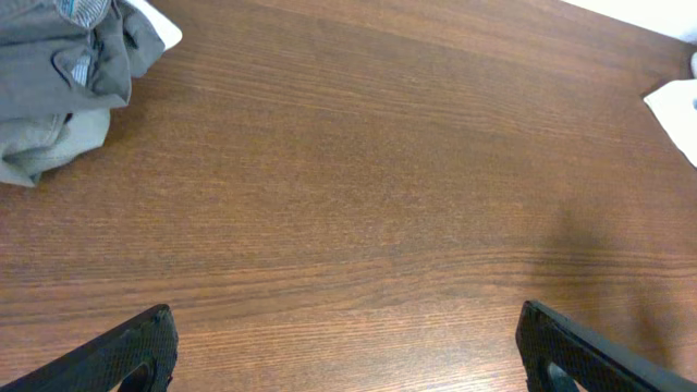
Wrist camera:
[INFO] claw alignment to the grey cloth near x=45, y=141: 17.4 centimetres left and 1.3 centimetres up.
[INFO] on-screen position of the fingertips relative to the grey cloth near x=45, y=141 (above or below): Below.
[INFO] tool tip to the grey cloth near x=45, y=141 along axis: 12.2 centimetres.
